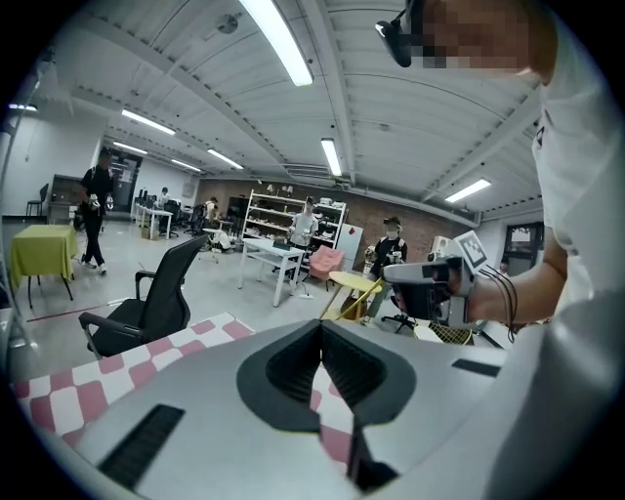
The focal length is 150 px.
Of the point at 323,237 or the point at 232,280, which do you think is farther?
the point at 323,237

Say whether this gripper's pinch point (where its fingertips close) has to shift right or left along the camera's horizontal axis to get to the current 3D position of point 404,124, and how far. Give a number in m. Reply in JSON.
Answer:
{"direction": "right", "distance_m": 1.250}

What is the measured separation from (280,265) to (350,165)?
250.4 centimetres

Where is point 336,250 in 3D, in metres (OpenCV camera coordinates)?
(0.542, 0.032, 3.601)

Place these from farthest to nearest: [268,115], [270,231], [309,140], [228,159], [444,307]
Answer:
[270,231] → [228,159] → [309,140] → [268,115] → [444,307]

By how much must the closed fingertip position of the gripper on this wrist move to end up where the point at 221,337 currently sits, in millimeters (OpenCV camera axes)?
(-275, 200, 235)

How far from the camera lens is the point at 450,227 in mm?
3304

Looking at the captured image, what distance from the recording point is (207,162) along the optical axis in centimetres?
418.0

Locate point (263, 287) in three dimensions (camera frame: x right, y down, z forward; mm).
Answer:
(-875, 658, 2406)

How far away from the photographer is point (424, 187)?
298.0 cm

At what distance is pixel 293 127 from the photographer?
2247 mm

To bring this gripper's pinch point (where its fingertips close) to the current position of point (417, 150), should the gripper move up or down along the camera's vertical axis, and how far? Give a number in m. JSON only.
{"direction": "up", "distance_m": 1.721}

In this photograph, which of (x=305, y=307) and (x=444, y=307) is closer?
(x=444, y=307)

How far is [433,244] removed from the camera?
349.2cm

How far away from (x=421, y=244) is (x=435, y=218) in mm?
865

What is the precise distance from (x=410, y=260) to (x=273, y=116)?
4604 millimetres

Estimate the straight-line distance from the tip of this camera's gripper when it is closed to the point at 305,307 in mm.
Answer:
2210

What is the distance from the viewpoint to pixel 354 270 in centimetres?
413.0

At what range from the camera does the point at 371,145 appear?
2252 millimetres

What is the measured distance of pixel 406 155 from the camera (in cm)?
215.9

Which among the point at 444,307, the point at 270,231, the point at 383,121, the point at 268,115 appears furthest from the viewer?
the point at 270,231

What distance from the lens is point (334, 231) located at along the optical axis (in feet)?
12.557

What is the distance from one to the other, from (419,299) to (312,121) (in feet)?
9.377

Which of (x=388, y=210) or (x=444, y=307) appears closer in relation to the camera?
(x=444, y=307)

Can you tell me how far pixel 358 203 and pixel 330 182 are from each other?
1.009 m

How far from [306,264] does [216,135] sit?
4.049 metres

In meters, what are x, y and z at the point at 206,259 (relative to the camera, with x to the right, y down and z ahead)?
(-2.400, 0.225, 2.860)
